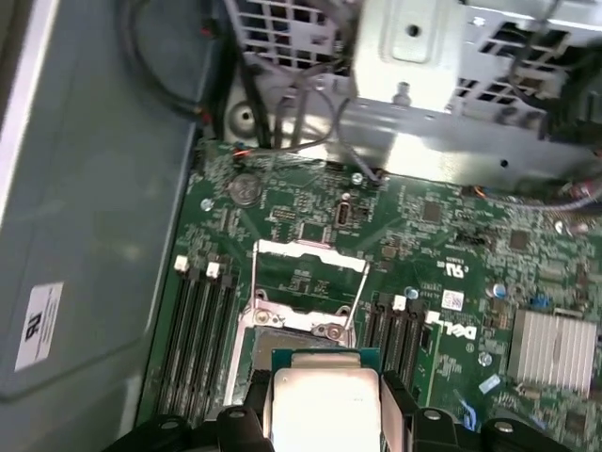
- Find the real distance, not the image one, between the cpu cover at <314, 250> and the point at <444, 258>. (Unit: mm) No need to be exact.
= 84
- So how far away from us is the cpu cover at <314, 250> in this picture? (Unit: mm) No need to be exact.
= 244
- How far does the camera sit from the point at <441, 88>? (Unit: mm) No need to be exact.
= 166
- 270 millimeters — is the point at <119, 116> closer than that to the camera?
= yes
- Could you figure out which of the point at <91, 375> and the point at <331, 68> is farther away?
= point at <331, 68>
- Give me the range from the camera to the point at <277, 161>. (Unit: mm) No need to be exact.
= 250
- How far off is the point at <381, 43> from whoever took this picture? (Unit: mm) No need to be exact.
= 168
